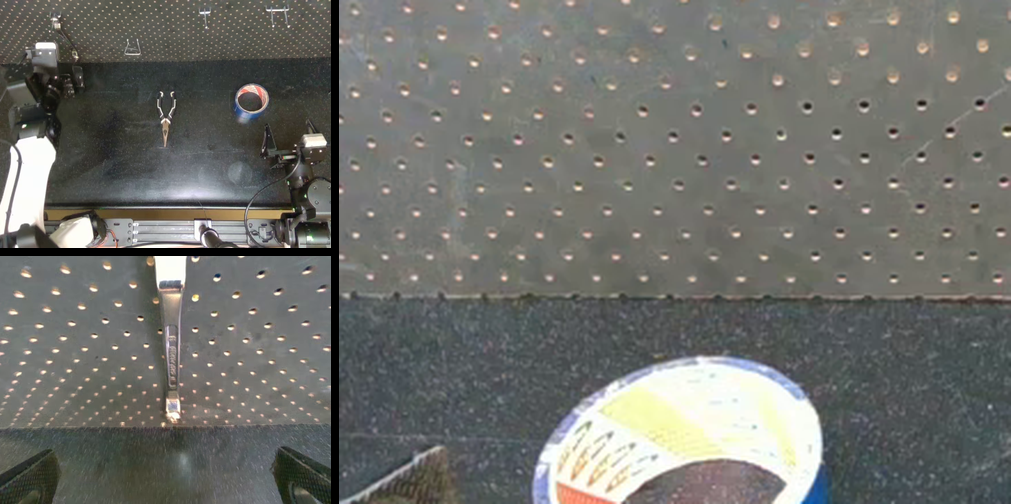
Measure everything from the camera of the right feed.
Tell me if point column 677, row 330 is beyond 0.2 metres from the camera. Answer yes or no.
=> yes
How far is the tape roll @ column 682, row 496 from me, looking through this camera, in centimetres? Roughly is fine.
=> 30 centimetres
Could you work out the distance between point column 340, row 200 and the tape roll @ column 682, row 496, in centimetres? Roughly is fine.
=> 25 centimetres
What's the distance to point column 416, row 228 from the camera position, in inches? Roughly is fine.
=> 17 inches
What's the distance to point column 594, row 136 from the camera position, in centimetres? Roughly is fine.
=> 37 centimetres
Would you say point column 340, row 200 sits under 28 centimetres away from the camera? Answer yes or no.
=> no
